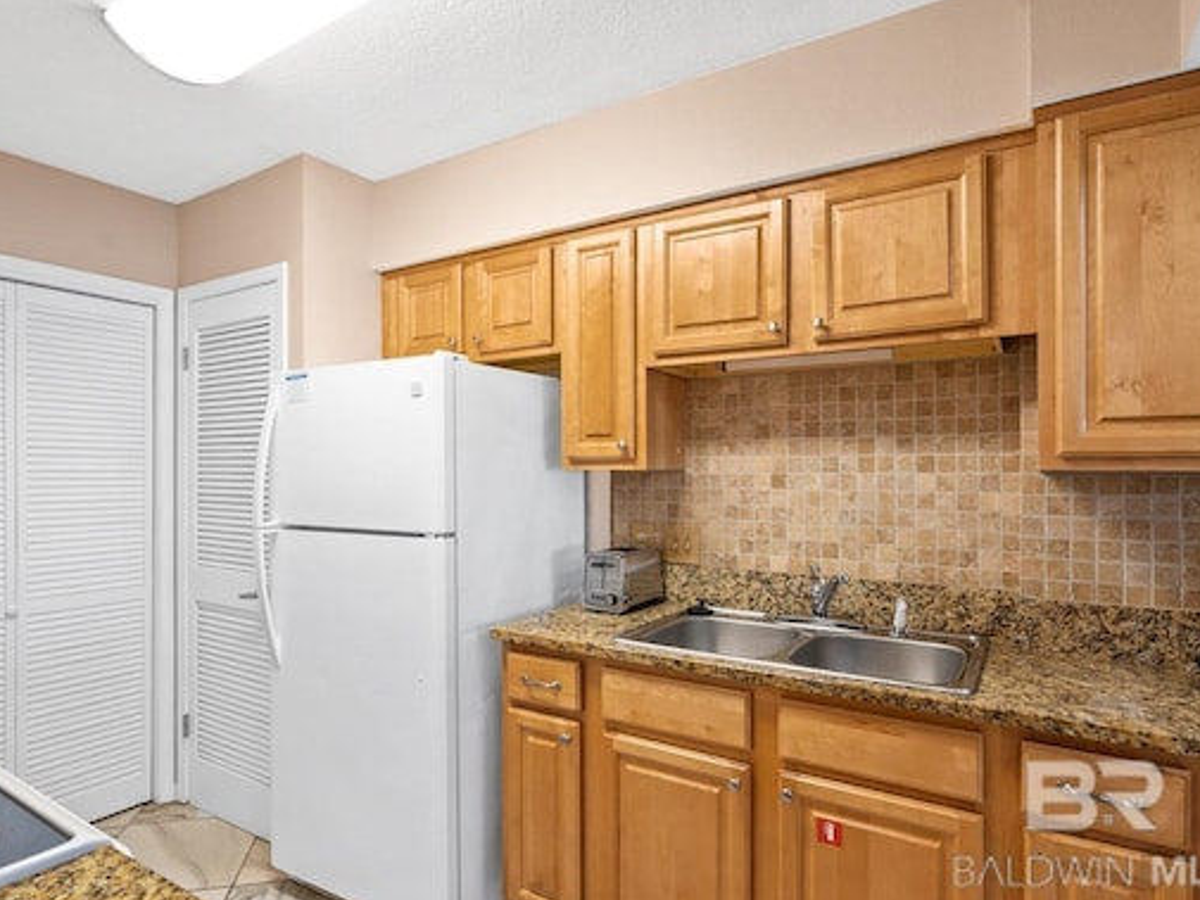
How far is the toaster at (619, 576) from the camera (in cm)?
230.1
